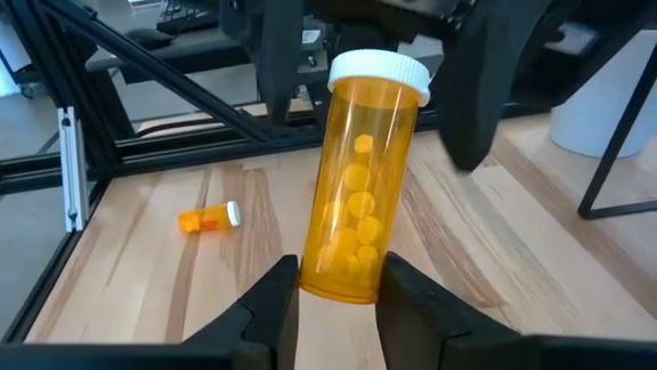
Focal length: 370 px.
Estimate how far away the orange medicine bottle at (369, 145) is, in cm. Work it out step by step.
Physical size: about 6.6 cm
Endpoints: (343, 300), (385, 51)
Apparent size = sqrt((385 - 343)^2 + (300 - 51)^2) = 253 px
Distance from the camera = focal length * physical size / apparent size = 370 * 6.6 / 253 = 9.7 cm
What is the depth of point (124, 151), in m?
0.534
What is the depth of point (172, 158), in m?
0.514
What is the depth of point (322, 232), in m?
0.100
